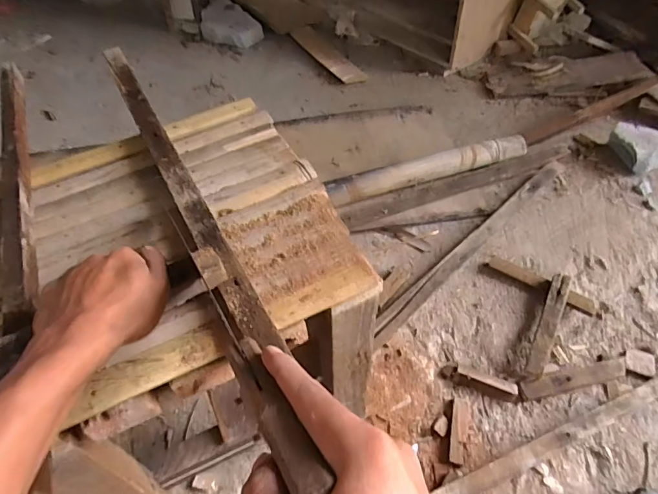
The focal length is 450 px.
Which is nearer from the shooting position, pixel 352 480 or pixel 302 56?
pixel 352 480

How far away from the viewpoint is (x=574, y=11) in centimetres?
146.1

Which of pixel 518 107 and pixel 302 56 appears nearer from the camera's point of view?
pixel 518 107

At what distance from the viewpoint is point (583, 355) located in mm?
839

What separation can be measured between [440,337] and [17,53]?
1.92m

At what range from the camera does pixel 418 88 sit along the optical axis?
1.41m

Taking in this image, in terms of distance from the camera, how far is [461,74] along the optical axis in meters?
1.44

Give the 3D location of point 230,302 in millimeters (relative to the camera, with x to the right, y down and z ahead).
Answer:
(-92, 51, 416)

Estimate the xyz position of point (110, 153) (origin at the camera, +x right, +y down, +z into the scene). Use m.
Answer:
(-0.289, -0.124, 0.591)

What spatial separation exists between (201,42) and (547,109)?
1235 millimetres

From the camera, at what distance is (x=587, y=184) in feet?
3.54

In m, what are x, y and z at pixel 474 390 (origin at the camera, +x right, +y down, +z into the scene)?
(0.267, 0.264, 0.817)

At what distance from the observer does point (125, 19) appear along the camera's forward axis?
6.214 ft

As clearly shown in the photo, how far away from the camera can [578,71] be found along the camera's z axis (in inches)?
52.32

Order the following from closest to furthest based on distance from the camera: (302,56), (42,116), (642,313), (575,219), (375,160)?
1. (642,313)
2. (575,219)
3. (375,160)
4. (42,116)
5. (302,56)

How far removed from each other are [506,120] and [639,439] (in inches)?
33.50

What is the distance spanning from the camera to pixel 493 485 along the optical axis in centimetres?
68.9

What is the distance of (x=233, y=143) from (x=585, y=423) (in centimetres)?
72.2

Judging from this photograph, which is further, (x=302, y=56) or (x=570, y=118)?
(x=302, y=56)

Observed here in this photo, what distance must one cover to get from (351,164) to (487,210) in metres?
0.36

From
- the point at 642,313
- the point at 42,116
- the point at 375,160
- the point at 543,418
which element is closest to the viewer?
the point at 543,418

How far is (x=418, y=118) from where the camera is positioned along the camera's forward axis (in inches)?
50.49

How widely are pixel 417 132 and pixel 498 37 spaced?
0.52 meters
